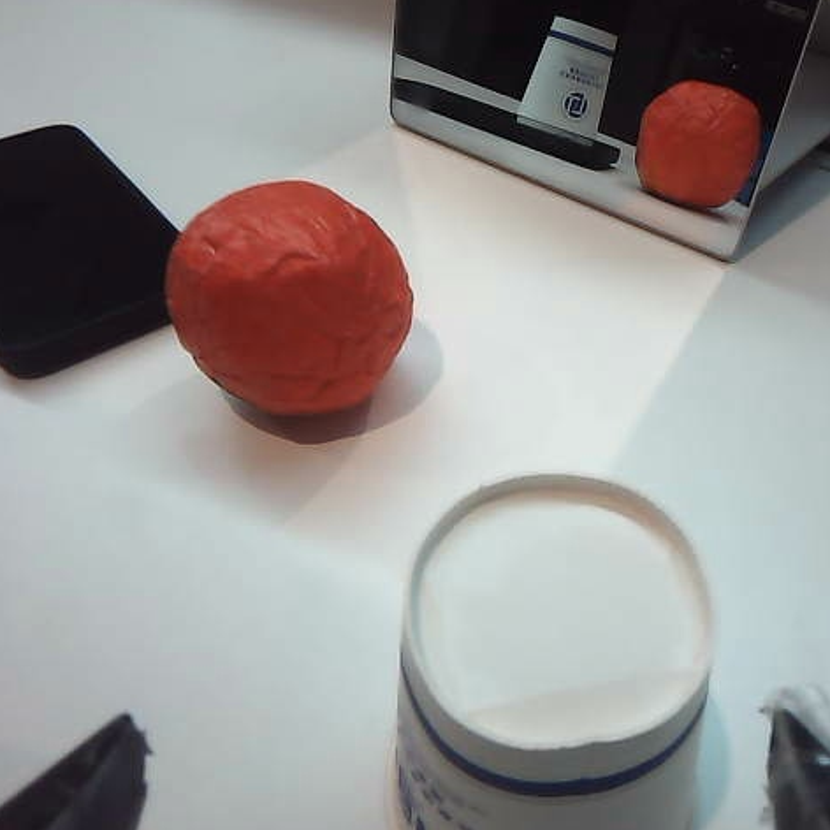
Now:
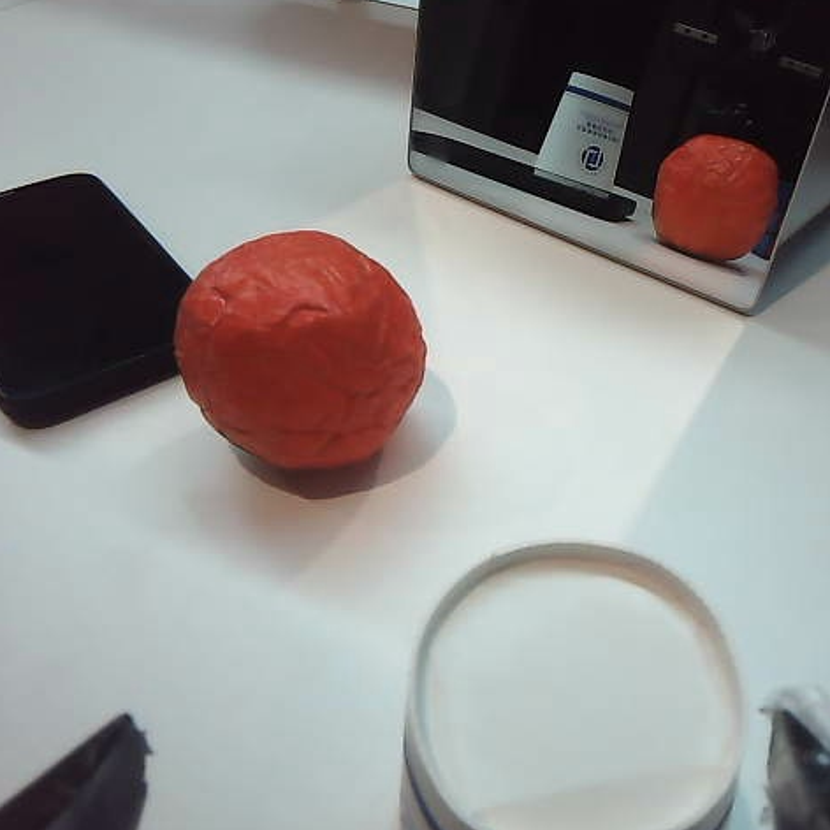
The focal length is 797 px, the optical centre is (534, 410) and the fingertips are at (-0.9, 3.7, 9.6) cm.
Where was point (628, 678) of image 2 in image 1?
[608, 596]
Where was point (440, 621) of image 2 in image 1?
[432, 547]
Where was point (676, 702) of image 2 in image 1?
[651, 616]
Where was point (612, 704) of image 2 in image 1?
[593, 618]
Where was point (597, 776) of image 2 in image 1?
[578, 680]
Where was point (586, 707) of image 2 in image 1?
[569, 622]
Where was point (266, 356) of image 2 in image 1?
[256, 303]
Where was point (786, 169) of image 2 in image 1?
[768, 115]
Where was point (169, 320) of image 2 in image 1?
[159, 270]
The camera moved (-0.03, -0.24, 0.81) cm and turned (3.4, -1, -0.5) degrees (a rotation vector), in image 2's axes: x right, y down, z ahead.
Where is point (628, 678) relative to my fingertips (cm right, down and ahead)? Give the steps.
Same point in image 1: (608, 596)
Lens distortion: small
Corrected for the turn = (608, 596) rotated by (-3.4, 1, 0.5) degrees = (621, 648)
Parallax in y = 648 - 678 = -30 px
Pixels from centre = 648 - 410 = 238 px
Depth = (focal length * move down - pixels from centre * move ahead) / parallax = (797 * (-0.24) - 238 * 0.81) / (-30) = (-191.28 - 192.78) / (-30) = -384.06 / (-30) = 12.8 cm
Right of the camera = (x - centre x) * depth / focal length = (628 - 534) * 12.8 / 797 = 1.5 cm
Down from the camera = (y - centre y) * depth / focal length = (678 - 410) * 12.8 / 797 = 4.3 cm
Offset = (right, down, depth) - fingertips = (1.5, 4.3, 12.8) - (-0.9, 3.7, 9.6) = (2.4, 0.6, 3.2) cm
Between the fingers? no
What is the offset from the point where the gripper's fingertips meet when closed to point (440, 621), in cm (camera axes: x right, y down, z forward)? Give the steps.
Same point in image 1: (432, 547)
Lens distortion: small
Corrected for the turn = (432, 547) rotated by (-3.4, 1, 0.5) degrees = (444, 595)
Parallax in y = 595 - 621 = -26 px
Pixels from centre = 595 - 410 = 185 px
Depth = (focal length * move down - pixels from centre * move ahead) / parallax = (797 * (-0.24) - 185 * 0.81) / (-26) = (-191.28 - 149.85) / (-26) = -341.13 / (-26) = 13.1 cm
Right of the camera = (x - centre x) * depth / focal length = (440 - 534) * 13.1 / 797 = -1.5 cm
Down from the camera = (y - centre y) * depth / focal length = (621 - 410) * 13.1 / 797 = 3.5 cm
Offset = (right, down, depth) - fingertips = (-1.5, 3.5, 13.1) - (-0.9, 3.7, 9.6) = (-0.6, -0.2, 3.5) cm
Between the fingers? no
